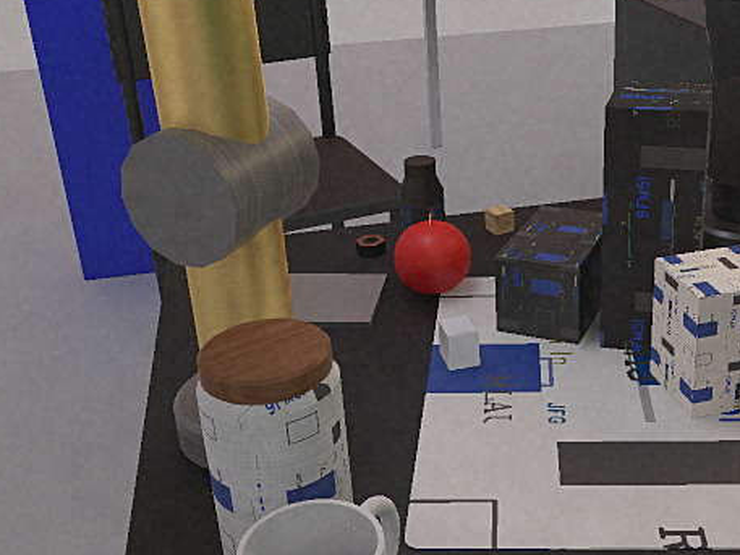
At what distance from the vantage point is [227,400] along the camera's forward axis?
51.6cm

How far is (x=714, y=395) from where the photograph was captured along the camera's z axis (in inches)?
26.49

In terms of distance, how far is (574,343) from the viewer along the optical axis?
78.5cm

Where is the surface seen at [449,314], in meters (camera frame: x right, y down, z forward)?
(0.068, 0.032, 0.850)

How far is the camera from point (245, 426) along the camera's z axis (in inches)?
20.29

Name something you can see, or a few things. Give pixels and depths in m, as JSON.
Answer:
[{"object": "jar", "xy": [271, 423], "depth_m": 0.514}, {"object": "block", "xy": [499, 219], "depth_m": 0.996}, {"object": "tile", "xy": [337, 298], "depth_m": 0.887}]

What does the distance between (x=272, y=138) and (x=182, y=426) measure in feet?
0.672

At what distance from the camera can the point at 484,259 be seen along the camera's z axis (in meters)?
0.950

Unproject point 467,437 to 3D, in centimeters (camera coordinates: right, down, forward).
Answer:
(6.7, 11.1, 68.3)

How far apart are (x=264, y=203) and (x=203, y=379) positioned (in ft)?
0.426

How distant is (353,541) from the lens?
1.669 ft

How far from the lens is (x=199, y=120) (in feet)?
1.931

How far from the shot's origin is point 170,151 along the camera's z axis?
0.587 meters
